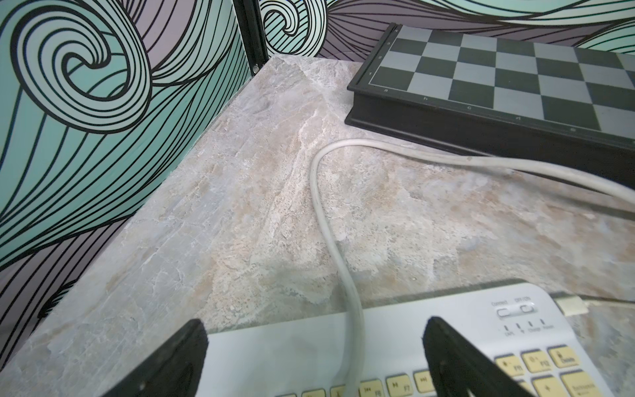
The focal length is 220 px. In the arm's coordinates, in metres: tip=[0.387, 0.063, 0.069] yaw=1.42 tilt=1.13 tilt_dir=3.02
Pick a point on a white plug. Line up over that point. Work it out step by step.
White plug: pixel (571, 306)
Going straight down, the gripper lands at: (319, 349)
Error right in the picture ≈ 0.174 m
Error up in the picture ≈ 0.021 m
Picture right, in the arm's axes = (cos(yaw), sin(yaw)) = (cos(1.42), sin(1.42)) = (0.150, 0.989)
Picture up, in the arm's axes = (-sin(yaw), cos(yaw)) = (-0.989, 0.150)
Move = error right × picture right + error up × picture up = 0.174 × (0.150, 0.989) + 0.021 × (-0.989, 0.150) = (0.005, 0.175) m
Goal = tip + move = (0.387, 0.063) + (0.005, 0.175) = (0.392, 0.238) m
Distance to move = √(0.005² + 0.175²) = 0.175 m
Lined up to begin with (within 0.02 m)? 0.175 ≥ 0.02, so no
